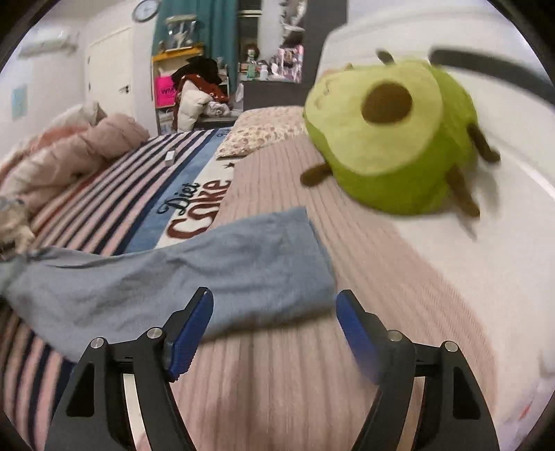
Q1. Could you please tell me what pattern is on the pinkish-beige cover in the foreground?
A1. Thin stripes

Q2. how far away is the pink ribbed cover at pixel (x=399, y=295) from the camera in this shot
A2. Approximately 0.156 m

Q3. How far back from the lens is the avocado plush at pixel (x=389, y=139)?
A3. Approximately 0.238 m

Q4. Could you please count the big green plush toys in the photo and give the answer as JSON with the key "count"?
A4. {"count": 1}

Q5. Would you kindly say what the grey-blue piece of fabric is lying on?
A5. The grey-blue fabric is lying on the striped bedding of the bed.

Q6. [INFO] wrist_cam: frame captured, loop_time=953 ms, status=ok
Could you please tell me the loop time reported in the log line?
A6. 953 ms

